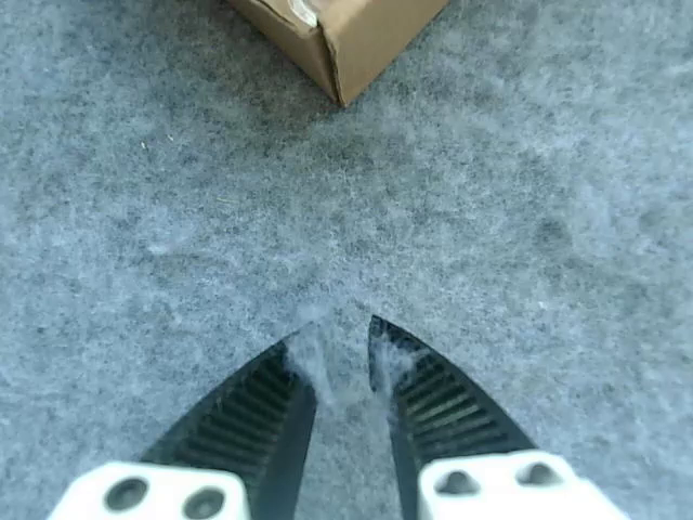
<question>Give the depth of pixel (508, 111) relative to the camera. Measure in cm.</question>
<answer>Maybe 13.6 cm.</answer>
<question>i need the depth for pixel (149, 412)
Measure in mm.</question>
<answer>Its depth is about 139 mm.</answer>
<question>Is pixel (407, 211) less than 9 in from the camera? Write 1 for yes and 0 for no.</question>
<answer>1</answer>
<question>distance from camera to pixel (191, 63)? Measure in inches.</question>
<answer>It's about 5.7 in away.</answer>
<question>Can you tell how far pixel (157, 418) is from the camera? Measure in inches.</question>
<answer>It's 5.5 in away.</answer>
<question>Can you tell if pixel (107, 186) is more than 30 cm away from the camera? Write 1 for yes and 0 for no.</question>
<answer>0</answer>
